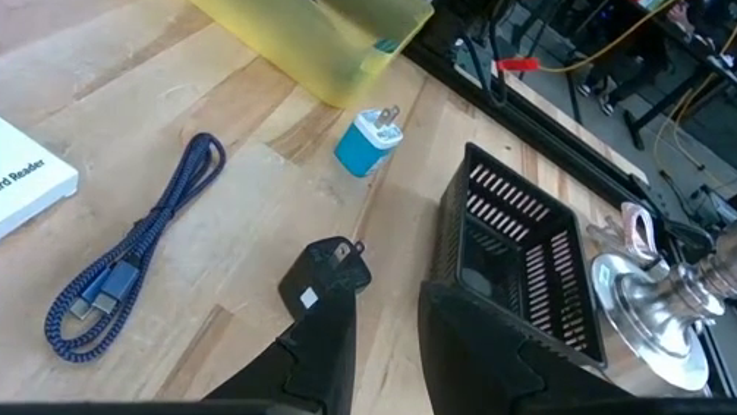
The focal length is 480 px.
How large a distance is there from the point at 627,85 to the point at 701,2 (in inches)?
27.95

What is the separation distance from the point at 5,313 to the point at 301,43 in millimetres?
276

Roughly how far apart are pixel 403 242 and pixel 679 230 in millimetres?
411

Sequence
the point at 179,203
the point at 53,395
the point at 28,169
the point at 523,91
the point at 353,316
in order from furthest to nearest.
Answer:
the point at 523,91
the point at 179,203
the point at 28,169
the point at 53,395
the point at 353,316

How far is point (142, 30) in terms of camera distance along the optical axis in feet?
1.120

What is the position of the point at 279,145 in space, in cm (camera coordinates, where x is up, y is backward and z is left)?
(4.4, -33.9, 6.4)

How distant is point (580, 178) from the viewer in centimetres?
58.9

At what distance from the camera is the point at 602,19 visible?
3648mm

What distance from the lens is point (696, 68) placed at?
11.794ft

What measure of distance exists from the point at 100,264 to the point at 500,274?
11.50 inches

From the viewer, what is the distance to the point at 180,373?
0.674ft

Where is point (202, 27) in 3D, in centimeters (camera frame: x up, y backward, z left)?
(14.5, -38.4, 13.4)

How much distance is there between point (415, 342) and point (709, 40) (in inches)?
170.57

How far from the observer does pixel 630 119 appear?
3.854m

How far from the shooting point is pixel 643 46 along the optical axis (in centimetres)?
363.0

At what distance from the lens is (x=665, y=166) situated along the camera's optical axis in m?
3.730

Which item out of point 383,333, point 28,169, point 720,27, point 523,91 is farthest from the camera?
point 720,27

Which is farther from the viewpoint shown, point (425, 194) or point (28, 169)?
point (425, 194)

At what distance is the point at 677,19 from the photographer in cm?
350.8

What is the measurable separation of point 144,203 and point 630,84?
13.816ft

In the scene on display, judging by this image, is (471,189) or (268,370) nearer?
(268,370)

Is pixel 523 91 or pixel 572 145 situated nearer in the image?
pixel 572 145

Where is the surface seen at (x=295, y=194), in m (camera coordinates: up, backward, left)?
(0.009, -0.317, 0.049)
